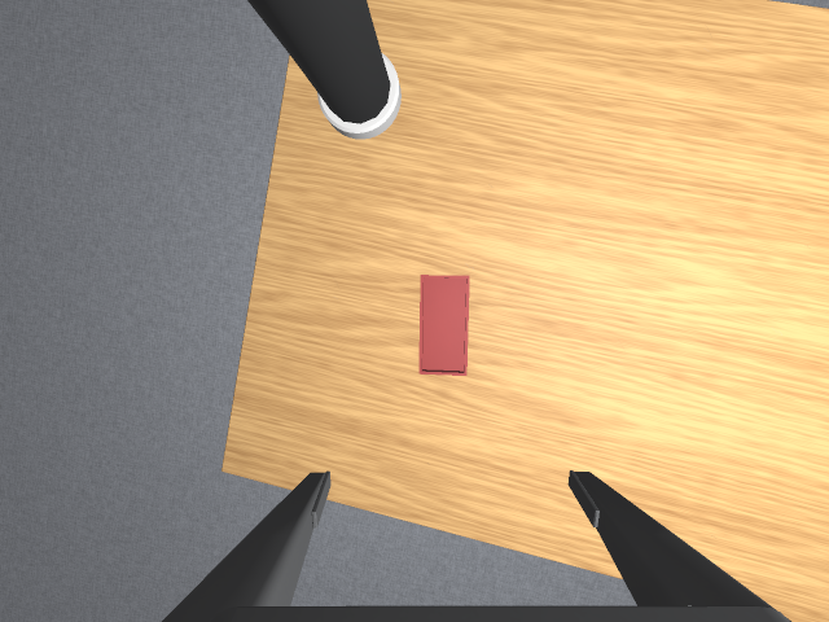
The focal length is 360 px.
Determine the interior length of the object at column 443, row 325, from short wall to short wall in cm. 11
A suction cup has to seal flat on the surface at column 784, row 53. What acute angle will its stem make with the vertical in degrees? 0
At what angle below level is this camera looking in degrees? 83
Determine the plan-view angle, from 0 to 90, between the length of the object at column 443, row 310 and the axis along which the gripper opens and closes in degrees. 89
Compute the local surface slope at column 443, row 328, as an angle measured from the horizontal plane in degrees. 0
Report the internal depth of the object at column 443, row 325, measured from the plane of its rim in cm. 1
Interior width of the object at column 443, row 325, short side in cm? 5
